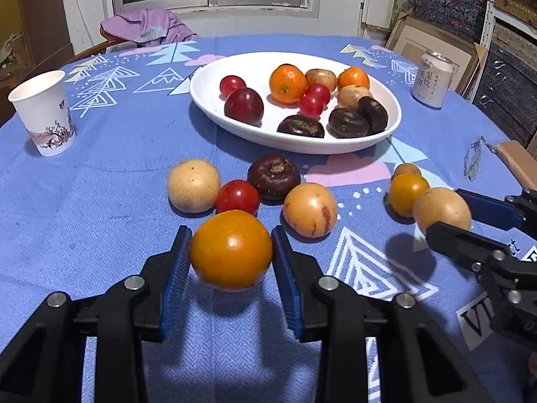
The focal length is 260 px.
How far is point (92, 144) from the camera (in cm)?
26.9
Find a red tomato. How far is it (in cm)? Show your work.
Location: (237, 196)
Endpoints: (217, 195), (260, 198)
Span in pixels = sqrt((260 - 217)**2 + (198 - 195)**2) = 43 px
True span ~ 3.0 cm
Depth = focal length * true span / span in pixels = 260 * 3.0 / 43 = 18.1 cm
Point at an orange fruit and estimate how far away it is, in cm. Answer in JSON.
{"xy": [231, 249], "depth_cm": 10.0}
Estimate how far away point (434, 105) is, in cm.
33.6
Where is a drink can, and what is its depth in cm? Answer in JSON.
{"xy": [432, 79], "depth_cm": 31.6}
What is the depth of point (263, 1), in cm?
127.2
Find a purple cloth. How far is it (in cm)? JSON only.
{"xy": [147, 28], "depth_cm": 94.7}
